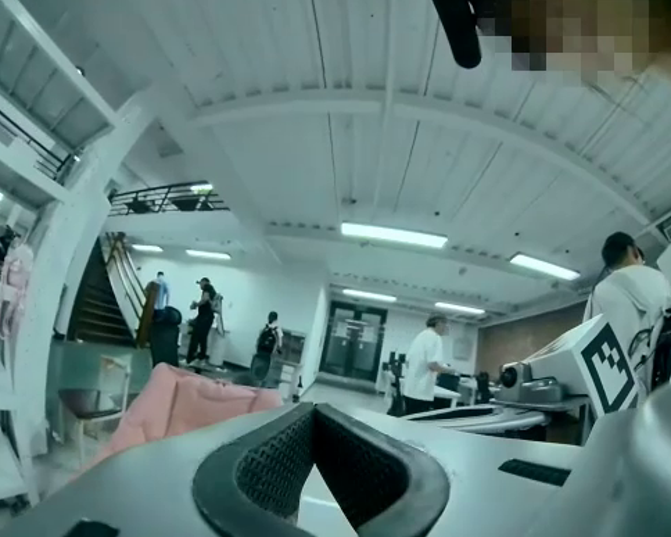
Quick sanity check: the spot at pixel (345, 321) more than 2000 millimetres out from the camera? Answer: yes
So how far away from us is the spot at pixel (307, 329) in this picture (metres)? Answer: The spot at pixel (307, 329) sits about 3.721 metres away.
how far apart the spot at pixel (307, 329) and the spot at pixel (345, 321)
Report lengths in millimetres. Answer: 1277 millimetres
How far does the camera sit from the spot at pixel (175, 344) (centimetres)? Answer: It's 156.5 centimetres away.
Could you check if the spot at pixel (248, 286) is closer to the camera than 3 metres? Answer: no
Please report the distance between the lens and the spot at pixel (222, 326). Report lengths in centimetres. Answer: Looks like 339.7 centimetres.
